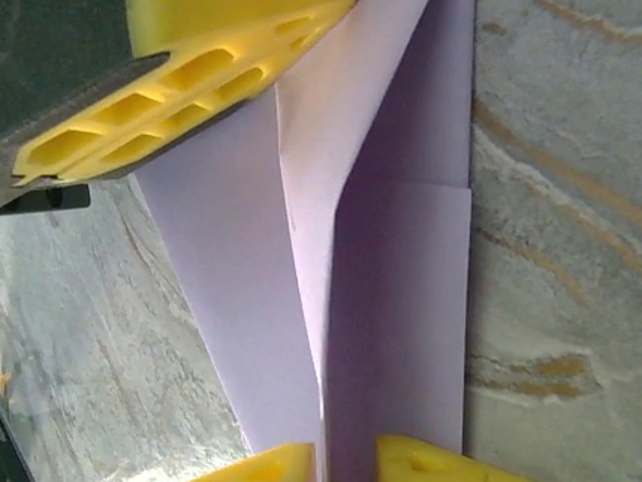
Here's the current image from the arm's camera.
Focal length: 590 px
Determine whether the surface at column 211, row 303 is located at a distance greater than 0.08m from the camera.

yep

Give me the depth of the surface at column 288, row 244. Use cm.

11.7cm

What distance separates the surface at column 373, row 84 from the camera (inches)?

3.5in

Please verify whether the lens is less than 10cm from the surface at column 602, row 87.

yep

